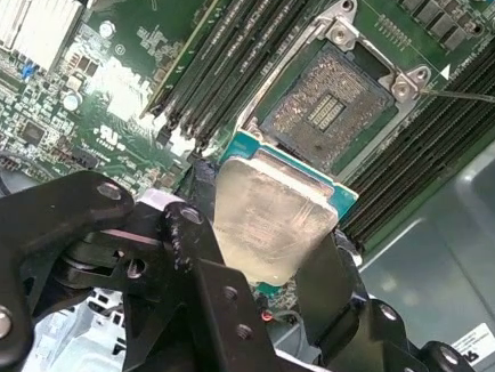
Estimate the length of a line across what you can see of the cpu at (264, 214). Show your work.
Actual size ≈ 3.9 cm
Edges: (215, 186), (315, 244)
Size in pixels = √((315 − 215)² + (244 − 186)²) = 116 px
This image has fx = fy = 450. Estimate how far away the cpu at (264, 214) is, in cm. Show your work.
Depth = focal length × actual size ÷ size in pixels = 450 × 3.9 ÷ 116 = 15.1 cm
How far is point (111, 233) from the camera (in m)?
0.100
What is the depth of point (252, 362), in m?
0.073
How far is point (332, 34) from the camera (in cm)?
22.8
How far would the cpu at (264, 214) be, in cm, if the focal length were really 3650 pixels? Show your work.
Depth = focal length × actual size ÷ size in pixels = 3650 × 3.9 ÷ 116 = 122.7 cm
